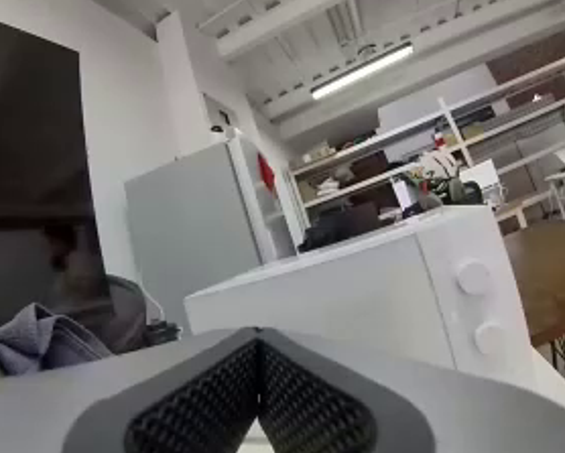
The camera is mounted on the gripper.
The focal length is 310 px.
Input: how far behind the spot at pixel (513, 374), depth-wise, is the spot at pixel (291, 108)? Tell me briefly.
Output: 3.49m behind.
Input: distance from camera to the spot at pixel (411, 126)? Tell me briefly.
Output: 3.22m from the camera.
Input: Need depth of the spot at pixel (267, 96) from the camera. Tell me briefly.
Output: 3.67m or so.
